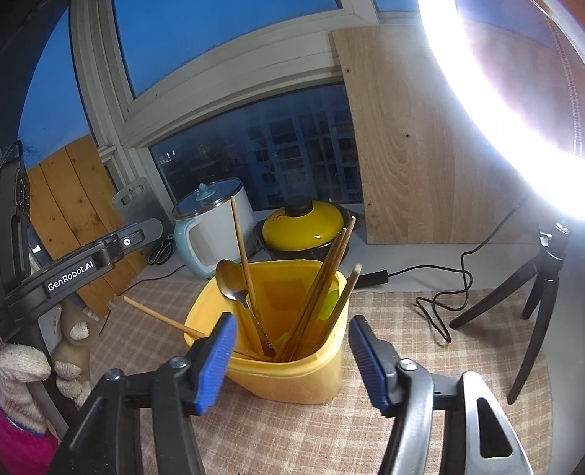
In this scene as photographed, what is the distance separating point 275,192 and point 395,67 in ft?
1.361

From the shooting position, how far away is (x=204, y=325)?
0.210 metres

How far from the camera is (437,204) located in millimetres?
365

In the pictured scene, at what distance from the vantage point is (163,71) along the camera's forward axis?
42.2 cm

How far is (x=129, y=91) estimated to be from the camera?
45.7 centimetres

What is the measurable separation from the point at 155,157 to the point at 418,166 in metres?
0.718

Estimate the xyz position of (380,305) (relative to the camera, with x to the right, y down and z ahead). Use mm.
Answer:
(131, 100, 324)

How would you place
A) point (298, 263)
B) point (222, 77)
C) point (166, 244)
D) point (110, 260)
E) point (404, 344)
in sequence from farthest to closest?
point (166, 244)
point (222, 77)
point (404, 344)
point (298, 263)
point (110, 260)

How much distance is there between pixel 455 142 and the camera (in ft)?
0.987

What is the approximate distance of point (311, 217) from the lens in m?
0.387

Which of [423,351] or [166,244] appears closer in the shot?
[423,351]

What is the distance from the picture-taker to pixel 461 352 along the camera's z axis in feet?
0.716

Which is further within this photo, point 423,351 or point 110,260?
point 423,351

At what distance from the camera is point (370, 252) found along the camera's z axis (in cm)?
43.3

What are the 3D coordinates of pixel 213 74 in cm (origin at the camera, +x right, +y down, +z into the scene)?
(-16.2, -34.4, 38.6)

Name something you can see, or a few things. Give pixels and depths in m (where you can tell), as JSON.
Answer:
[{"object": "tripod", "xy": [537, 288]}, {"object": "yellow plastic container", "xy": [288, 379]}, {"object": "metal spoon", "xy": [231, 280], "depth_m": 0.245}]

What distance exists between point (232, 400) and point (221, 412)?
0.022 m

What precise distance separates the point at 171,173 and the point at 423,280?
2.383 feet
